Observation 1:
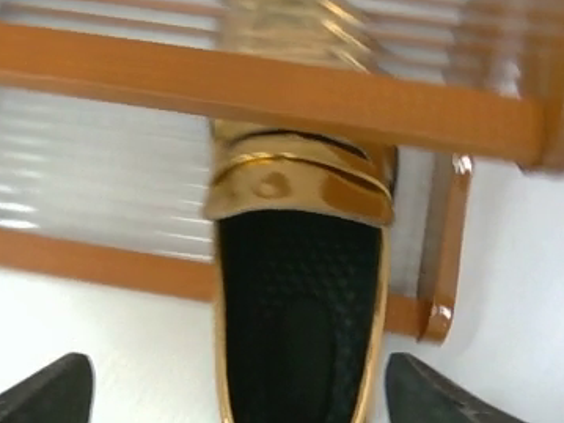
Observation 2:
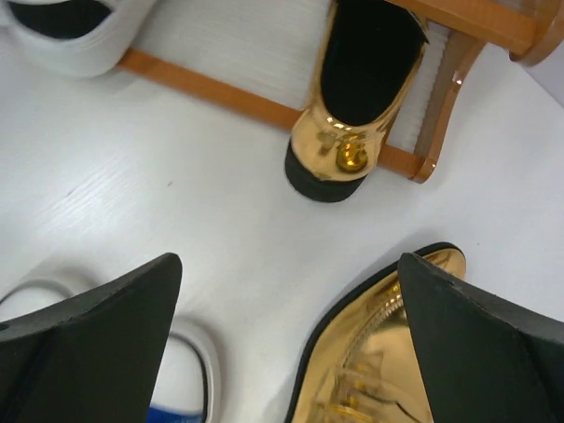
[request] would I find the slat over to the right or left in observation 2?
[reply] right
